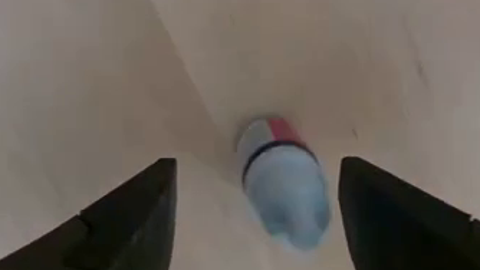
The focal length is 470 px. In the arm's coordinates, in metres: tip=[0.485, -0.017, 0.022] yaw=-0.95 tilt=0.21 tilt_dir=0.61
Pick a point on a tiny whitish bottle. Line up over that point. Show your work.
Tiny whitish bottle: at (282, 183)
Where the gripper would land: (261, 174)
Gap right in the image ≈ 0.004 m
Gap up in the image ≈ 0.001 m
Image right, in the arm's axes = (cos(yaw), sin(yaw)) = (cos(-0.95), sin(-0.95)) = (0.582, -0.813)
Image up, in the arm's axes = (-sin(yaw), cos(yaw)) = (0.813, 0.582)
Move = gap right × image right + gap up × image up = 0.004 × (0.582, -0.813) + 0.001 × (0.813, 0.582) = (0.003, -0.003) m
Target = tip + move = (0.485, -0.017) + (0.003, -0.003) = (0.488, -0.020) m
Distance to move = √(0.003² + (-0.003)²) = 0.004 m
Already lined up (within 0.02 m)? 0.004 < 0.02, so yes
